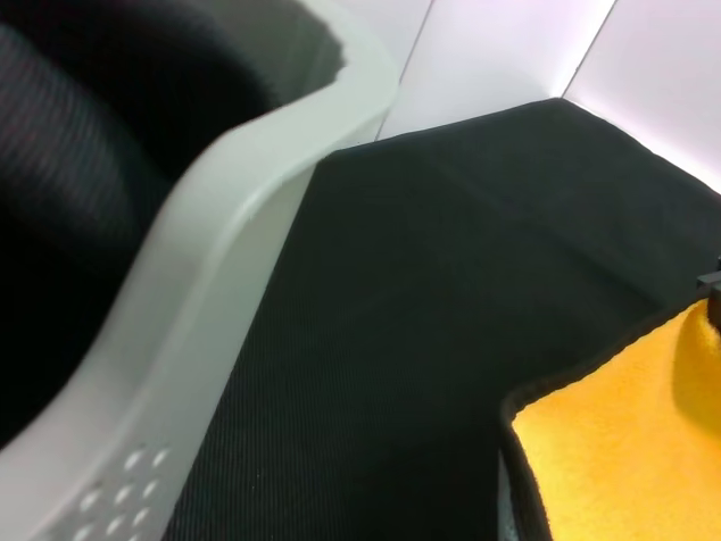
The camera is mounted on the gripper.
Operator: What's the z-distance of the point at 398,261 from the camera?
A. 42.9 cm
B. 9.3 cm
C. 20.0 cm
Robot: A. 42.9 cm
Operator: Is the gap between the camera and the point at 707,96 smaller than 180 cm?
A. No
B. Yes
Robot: B. Yes
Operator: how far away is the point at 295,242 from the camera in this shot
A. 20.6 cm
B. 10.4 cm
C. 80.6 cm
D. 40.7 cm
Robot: D. 40.7 cm
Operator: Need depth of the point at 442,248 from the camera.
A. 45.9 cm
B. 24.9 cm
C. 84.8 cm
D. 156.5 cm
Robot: A. 45.9 cm
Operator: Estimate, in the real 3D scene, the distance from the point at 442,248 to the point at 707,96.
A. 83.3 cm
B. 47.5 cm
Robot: B. 47.5 cm
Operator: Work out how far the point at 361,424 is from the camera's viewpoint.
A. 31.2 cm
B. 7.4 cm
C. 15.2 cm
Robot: A. 31.2 cm
